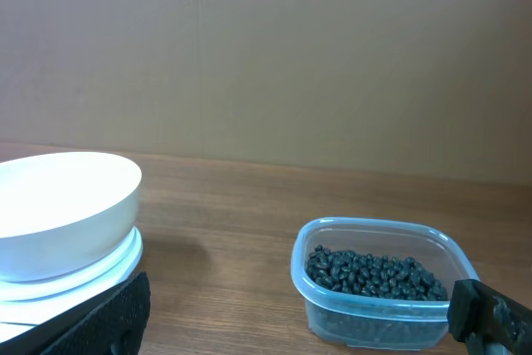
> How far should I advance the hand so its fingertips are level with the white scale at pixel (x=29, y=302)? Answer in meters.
~0.130 meters
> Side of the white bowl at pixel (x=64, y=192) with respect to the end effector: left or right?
left
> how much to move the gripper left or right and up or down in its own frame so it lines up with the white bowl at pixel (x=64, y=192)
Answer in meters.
left: 0.279 meters, down: 0.096 meters
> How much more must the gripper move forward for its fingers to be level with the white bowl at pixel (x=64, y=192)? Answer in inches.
~9.8 inches
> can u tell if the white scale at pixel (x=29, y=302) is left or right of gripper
left
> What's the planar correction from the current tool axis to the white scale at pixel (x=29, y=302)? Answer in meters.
left: 0.239 meters, down: 0.140 meters
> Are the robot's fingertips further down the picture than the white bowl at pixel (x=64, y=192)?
yes
